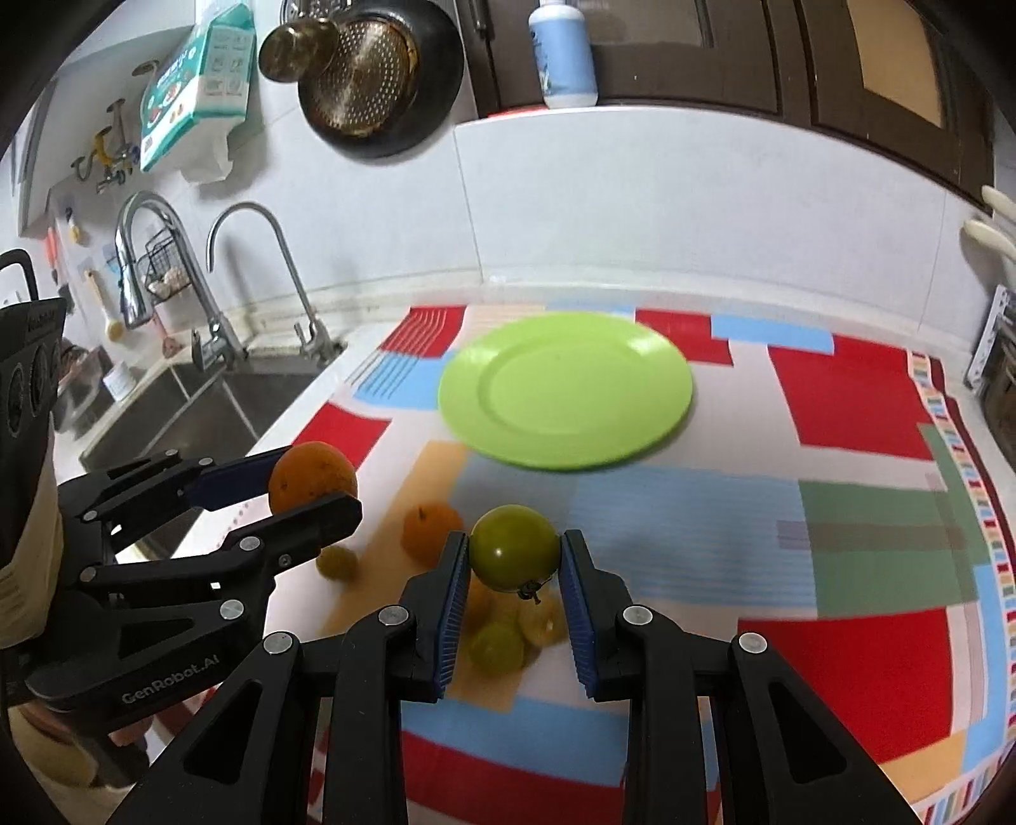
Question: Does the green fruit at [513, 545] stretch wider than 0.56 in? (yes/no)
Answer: Yes

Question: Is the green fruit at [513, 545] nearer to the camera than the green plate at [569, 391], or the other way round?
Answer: The green fruit

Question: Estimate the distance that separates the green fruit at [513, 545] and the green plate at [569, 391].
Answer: 243 mm

